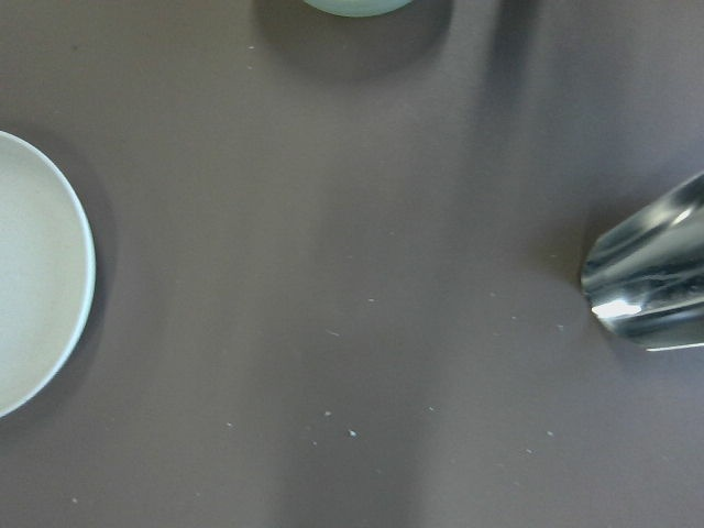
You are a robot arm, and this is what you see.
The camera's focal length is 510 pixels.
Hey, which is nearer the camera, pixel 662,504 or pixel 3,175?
Going with pixel 662,504.
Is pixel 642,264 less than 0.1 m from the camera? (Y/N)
N.
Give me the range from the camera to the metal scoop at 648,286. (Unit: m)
0.287 m from the camera.
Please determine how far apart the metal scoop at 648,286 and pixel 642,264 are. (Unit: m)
Around 0.013 m, point to point.
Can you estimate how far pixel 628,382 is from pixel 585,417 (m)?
I'd say 0.032 m.
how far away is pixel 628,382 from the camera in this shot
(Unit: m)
Depth: 0.298 m.
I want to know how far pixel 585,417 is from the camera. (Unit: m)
Somewhere near 0.300 m.
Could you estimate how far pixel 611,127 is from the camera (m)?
Roughly 0.311 m.
